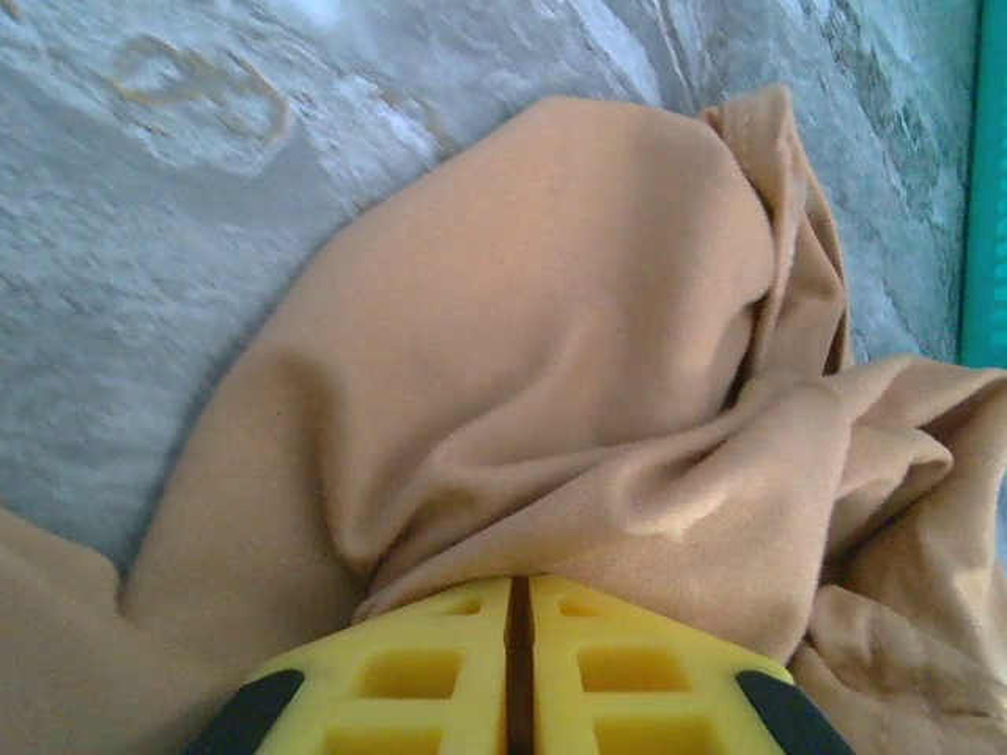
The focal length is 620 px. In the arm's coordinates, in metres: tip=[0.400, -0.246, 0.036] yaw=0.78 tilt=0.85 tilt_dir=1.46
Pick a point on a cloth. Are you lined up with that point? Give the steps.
Cloth: at (568, 362)
Where the gripper would land if it went straight down: (452, 585)
Gap right in the picture ~ 0.013 m
Gap up in the picture ~ 0.038 m
Picture right, in the arm's axes = (cos(yaw), sin(yaw)) = (cos(0.78), sin(0.78)) = (0.711, 0.703)
Picture up, in the arm's axes = (-sin(yaw), cos(yaw)) = (-0.703, 0.711)
Move = gap right * picture right + gap up * picture up = 0.013 * (0.711, 0.703) + 0.038 * (-0.703, 0.711) = (-0.017, 0.036) m
Target = tip + move = (0.400, -0.246) + (-0.017, 0.036) = (0.383, -0.210) m
Distance to move = sqrt((-0.017)**2 + 0.036**2) = 0.040 m
Lined up (within 0.02 m)? 0.040 >= 0.02, so no
